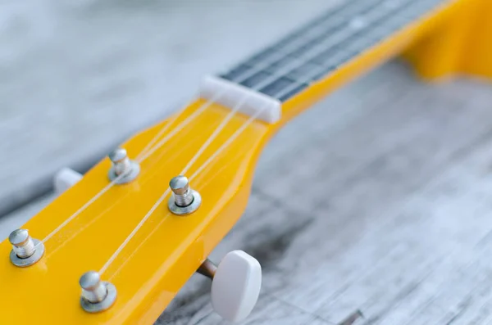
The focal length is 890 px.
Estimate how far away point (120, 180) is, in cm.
27.2
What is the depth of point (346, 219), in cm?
32.7
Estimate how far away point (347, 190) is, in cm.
34.3
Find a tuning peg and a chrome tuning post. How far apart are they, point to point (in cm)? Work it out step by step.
Tuning peg: at (234, 284), depth ≈ 25.0 cm
Chrome tuning post: at (96, 293), depth ≈ 23.5 cm
Gap across the image ≈ 3.6 cm
Depth gap = 25.0 - 23.5 = 1.5 cm
Distance = sqrt(gap across the image^2 + depth gap^2) = sqrt(3.6^2 + 1.5^2) = 3.9 cm
